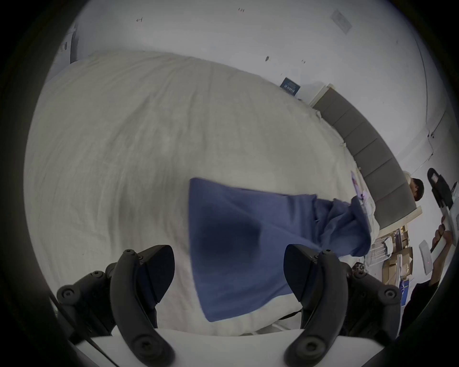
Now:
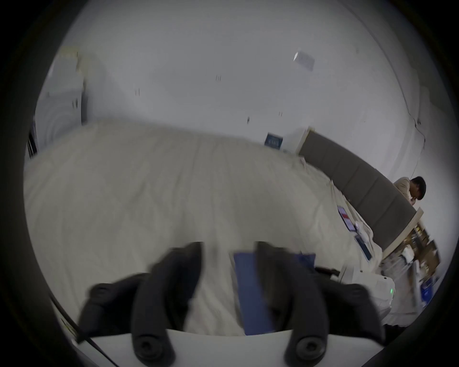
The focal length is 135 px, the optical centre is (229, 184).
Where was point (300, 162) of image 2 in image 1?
[315, 115]
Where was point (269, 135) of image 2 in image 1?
[286, 79]
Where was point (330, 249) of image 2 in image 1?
hidden
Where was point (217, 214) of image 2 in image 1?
[246, 144]
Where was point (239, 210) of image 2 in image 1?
[269, 143]
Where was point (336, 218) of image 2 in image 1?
[349, 180]
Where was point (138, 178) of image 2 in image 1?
[138, 94]
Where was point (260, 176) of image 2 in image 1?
[283, 115]
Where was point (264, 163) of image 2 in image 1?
[284, 104]
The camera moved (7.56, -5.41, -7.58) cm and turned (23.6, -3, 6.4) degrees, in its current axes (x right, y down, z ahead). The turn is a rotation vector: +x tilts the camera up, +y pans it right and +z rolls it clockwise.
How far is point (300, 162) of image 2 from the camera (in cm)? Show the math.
Match in image 1: (315, 115)
Lens distortion: too large to triangulate
Depth by eye ≈ 97.4 cm
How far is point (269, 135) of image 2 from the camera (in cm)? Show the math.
Match in image 1: (286, 79)
Lens distortion: too large to triangulate
Depth by eye ≈ 116.9 cm
